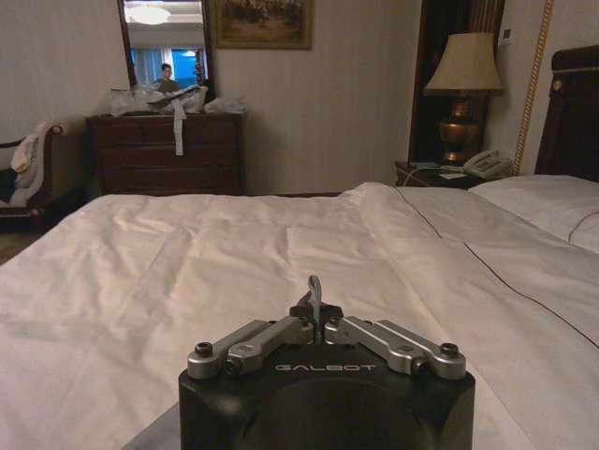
Camera distance of point <486, 172> in centimeters?
193
Camera distance of point <587, 237> in centimeters?
111
Camera distance of point <180, 26> in centimeters?
300
Camera distance of point <21, 116> in centimeters?
315
